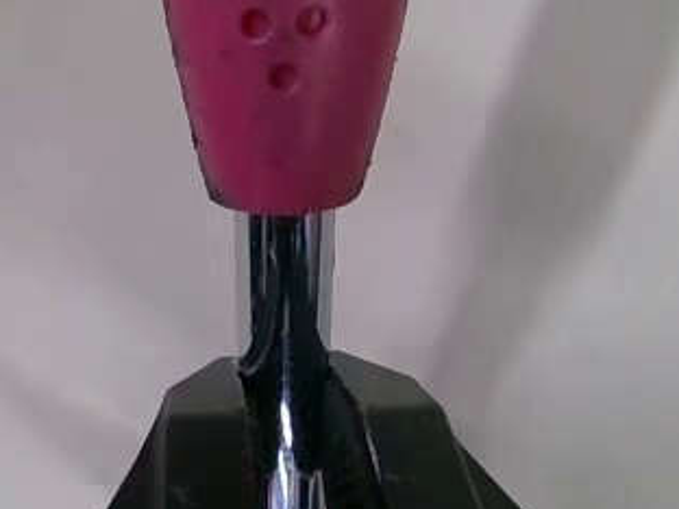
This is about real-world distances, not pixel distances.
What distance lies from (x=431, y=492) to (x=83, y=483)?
81 mm

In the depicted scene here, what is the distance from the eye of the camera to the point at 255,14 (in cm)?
7.7

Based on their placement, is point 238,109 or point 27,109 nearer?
point 238,109

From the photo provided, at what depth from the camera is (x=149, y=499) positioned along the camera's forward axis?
2.67 inches

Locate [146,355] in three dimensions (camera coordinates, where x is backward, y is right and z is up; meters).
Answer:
(-0.134, -0.031, -0.016)

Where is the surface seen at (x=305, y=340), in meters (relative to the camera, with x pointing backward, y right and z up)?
(-0.092, -0.004, -0.009)

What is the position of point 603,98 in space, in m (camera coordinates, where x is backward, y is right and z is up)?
(-0.141, 0.040, 0.024)

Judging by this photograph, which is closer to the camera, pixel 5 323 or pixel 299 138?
pixel 299 138

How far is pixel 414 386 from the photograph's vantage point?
0.09 m

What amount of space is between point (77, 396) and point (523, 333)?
71mm

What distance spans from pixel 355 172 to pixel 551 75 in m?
0.07

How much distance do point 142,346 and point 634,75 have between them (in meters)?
0.09

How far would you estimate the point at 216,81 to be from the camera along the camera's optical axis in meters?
0.08

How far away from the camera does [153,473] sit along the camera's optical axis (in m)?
0.07

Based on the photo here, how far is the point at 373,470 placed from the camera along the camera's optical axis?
0.237 feet

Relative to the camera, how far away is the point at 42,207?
0.437 ft

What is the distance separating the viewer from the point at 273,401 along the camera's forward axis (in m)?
0.09

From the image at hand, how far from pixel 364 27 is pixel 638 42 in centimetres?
7.8

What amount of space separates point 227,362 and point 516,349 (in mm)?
58

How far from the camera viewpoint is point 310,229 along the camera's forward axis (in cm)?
9.0

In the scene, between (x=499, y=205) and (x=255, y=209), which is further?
(x=499, y=205)
